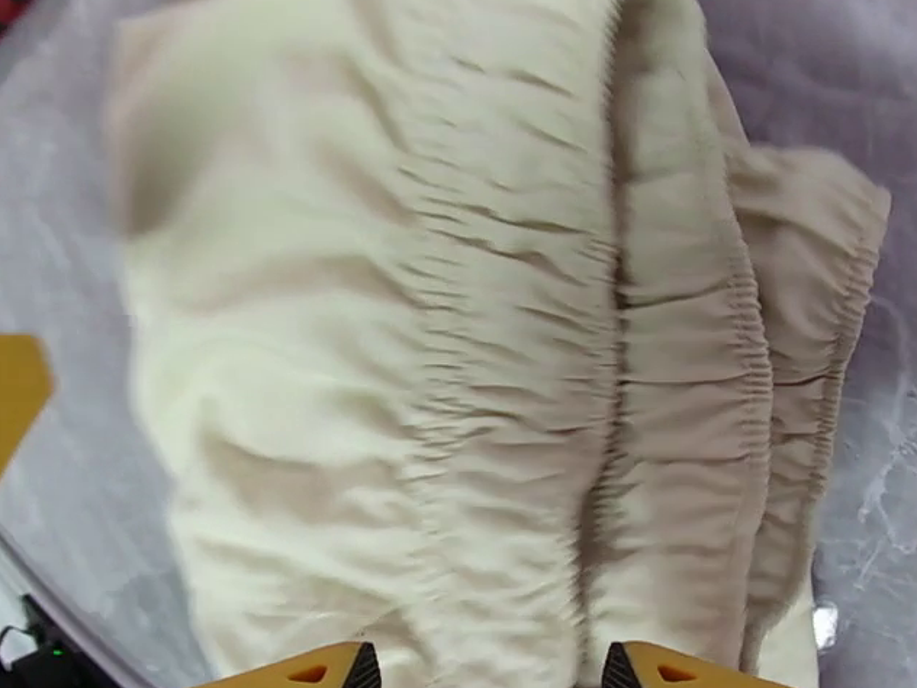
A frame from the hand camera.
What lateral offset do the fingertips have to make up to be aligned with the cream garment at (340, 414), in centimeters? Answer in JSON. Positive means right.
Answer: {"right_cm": -4.0}
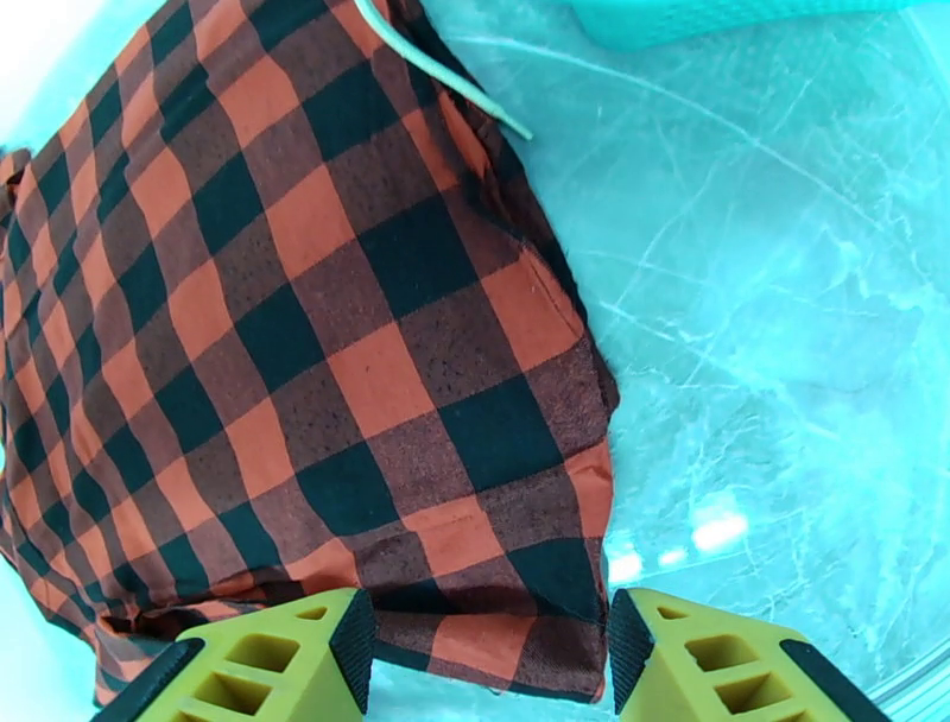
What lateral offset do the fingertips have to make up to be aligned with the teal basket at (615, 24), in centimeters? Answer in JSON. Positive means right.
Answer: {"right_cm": 4.2}
